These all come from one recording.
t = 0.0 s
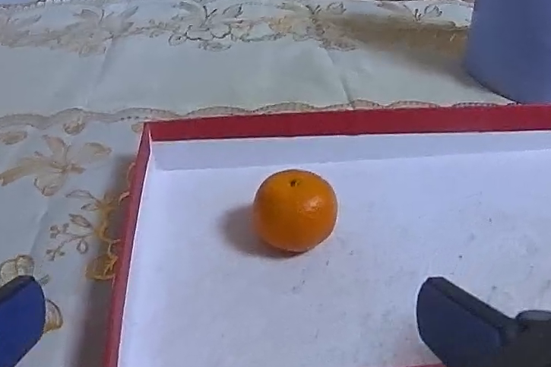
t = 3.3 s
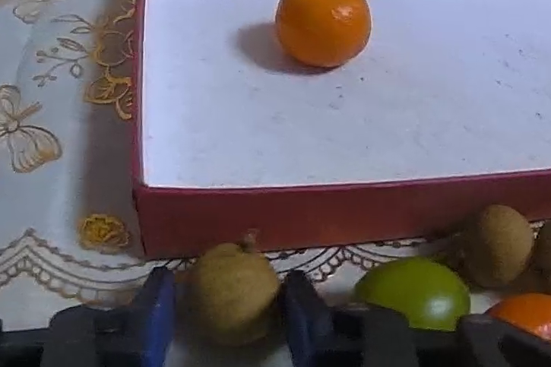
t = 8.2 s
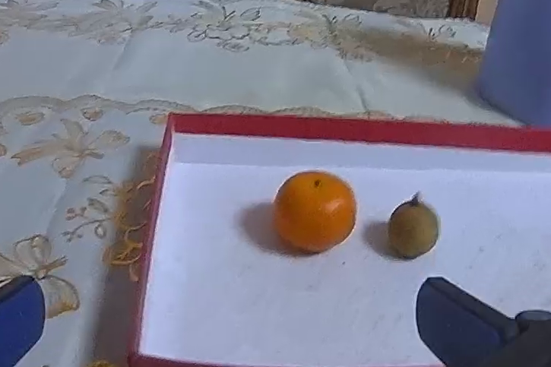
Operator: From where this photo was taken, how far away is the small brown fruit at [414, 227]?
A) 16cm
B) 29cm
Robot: B
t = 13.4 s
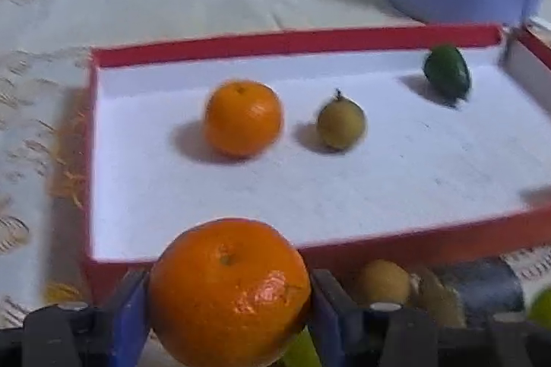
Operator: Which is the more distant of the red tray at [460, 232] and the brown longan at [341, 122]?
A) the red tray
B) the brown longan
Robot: B
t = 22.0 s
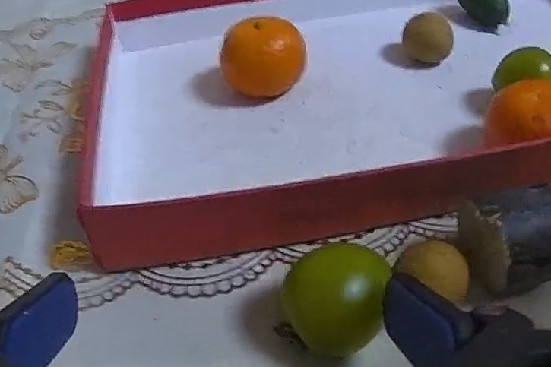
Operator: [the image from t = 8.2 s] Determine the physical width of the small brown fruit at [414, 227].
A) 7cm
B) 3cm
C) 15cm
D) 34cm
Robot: B
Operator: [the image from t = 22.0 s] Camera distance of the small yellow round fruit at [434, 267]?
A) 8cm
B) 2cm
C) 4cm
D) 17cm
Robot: D
